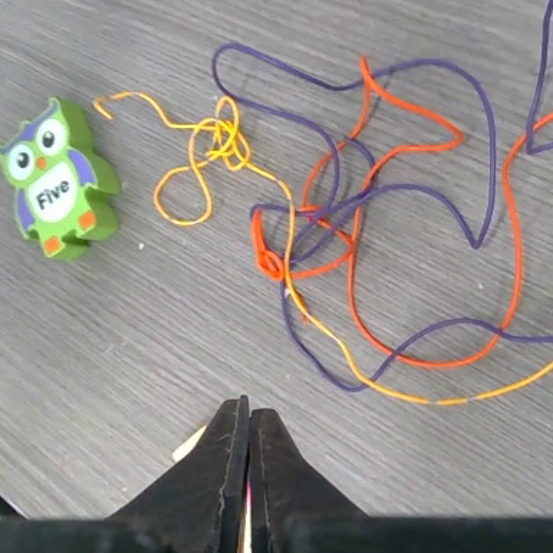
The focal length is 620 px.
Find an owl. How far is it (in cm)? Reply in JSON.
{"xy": [65, 181], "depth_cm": 30.2}
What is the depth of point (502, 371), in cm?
24.0
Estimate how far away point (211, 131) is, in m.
0.287
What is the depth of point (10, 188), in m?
0.342
